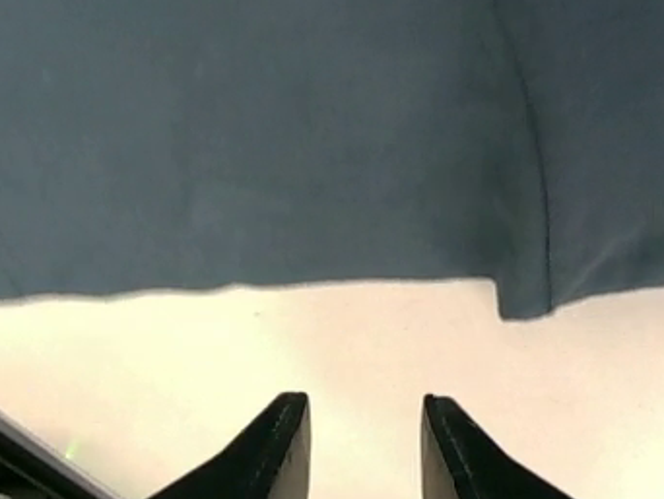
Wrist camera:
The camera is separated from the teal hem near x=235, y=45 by 171 millimetres.
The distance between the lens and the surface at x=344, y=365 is 250 millimetres.
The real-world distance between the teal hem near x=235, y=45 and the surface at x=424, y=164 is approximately 53 millimetres.
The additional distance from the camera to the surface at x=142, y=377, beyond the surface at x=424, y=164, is 76 millimetres.
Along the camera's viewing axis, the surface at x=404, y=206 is 199 millimetres out.
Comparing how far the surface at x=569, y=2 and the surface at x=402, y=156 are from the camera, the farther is the surface at x=402, y=156.
